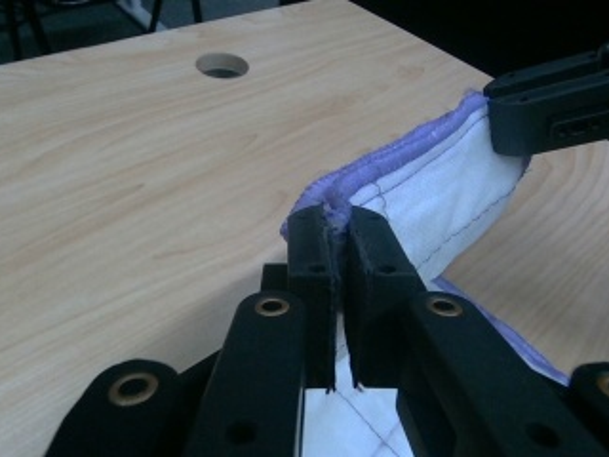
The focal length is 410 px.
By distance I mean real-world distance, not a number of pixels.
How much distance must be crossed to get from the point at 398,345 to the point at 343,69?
1.282ft

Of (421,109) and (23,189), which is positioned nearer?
(23,189)

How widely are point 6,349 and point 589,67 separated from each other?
0.275 meters

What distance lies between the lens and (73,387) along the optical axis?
0.183 m

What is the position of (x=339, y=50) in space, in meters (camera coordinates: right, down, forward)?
(0.038, -0.192, 0.447)

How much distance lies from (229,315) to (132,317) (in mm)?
50

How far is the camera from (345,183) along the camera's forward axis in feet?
0.338

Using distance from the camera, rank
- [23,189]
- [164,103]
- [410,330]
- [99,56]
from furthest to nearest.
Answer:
[99,56] > [164,103] > [23,189] > [410,330]

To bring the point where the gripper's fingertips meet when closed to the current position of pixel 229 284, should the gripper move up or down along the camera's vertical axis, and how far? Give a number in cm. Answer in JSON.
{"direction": "down", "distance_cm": 2.4}

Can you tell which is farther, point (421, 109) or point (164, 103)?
point (421, 109)

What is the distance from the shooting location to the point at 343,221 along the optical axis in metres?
0.096

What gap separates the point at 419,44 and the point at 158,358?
45.1 centimetres

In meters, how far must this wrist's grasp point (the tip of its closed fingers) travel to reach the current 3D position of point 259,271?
0.132

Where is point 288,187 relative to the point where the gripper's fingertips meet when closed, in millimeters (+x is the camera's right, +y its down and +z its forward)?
(-19, -36, 178)

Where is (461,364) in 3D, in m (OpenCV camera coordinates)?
(0.021, 0.018, 0.056)

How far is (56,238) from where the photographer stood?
234 mm

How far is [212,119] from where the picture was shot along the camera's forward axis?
0.333 m

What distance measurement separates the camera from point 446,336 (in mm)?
62

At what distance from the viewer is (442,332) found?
0.207ft

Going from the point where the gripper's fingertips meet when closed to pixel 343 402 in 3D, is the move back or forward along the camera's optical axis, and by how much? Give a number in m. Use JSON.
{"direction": "forward", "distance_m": 0.079}

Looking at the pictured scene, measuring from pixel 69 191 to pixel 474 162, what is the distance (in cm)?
23.8

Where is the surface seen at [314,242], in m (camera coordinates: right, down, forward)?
(0.002, 0.003, 0.087)

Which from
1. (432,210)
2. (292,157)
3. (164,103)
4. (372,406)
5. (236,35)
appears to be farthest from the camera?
(236,35)

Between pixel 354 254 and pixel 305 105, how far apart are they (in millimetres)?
302

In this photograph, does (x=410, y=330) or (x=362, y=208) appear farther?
(x=362, y=208)

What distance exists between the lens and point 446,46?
1.843 feet

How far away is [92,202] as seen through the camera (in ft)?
0.840
